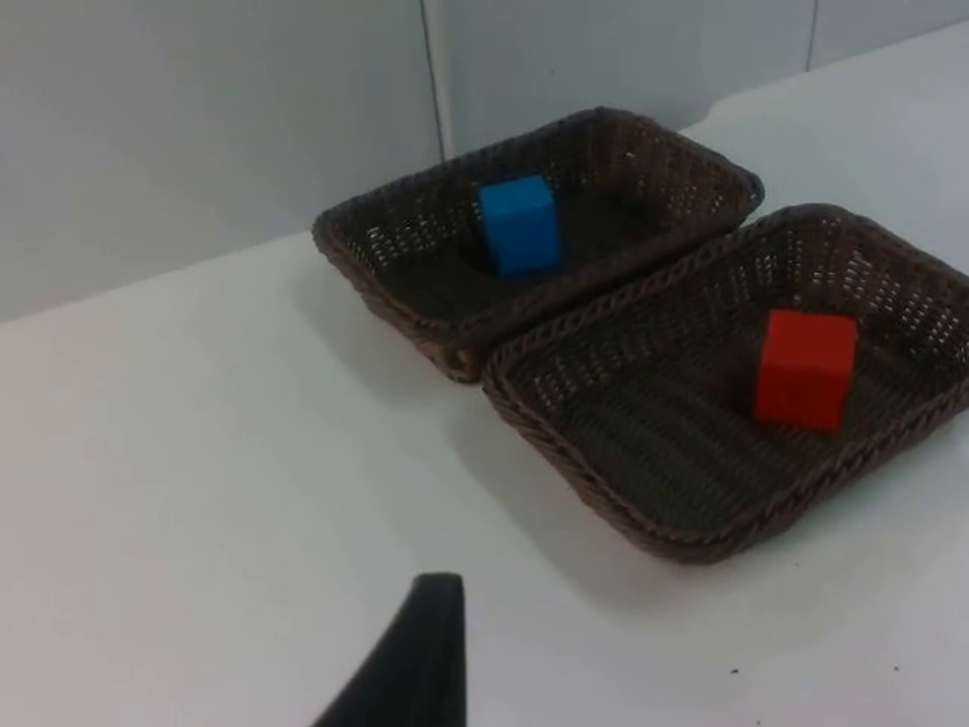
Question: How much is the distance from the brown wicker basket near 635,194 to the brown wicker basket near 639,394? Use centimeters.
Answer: approx. 22.3 centimetres

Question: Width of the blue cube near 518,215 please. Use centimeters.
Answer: approx. 4.9 centimetres

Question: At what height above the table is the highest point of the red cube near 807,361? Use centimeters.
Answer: approx. 6.4 centimetres

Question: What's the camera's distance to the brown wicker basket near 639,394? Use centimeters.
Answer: approx. 59.2 centimetres

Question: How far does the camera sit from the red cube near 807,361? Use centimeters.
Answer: approx. 53.0 centimetres

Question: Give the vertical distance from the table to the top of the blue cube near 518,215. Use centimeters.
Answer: approx. 7.1 centimetres

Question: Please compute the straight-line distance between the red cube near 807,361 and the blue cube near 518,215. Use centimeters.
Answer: approx. 23.2 centimetres

